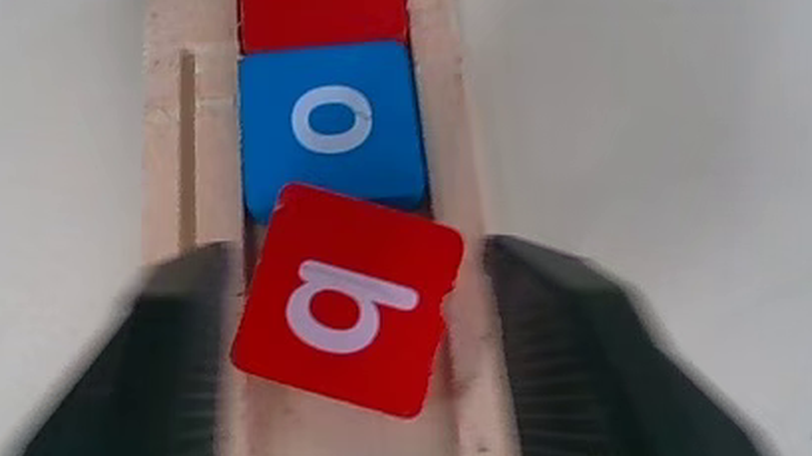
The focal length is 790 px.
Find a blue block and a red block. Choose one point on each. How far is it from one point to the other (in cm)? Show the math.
Blue block: at (329, 120), depth ≈ 13.0 cm
Red block: at (353, 279), depth ≈ 11.0 cm
Offset across the image ≈ 2.4 cm
Depth offset = 13.0 - 11.0 = 2.0 cm
Total distance = √(offset across the image² + depth offset²) = √(2.4² + 2.0²) = 3.1 cm
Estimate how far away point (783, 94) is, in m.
0.14
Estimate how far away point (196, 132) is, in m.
0.14
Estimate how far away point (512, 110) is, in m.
0.15
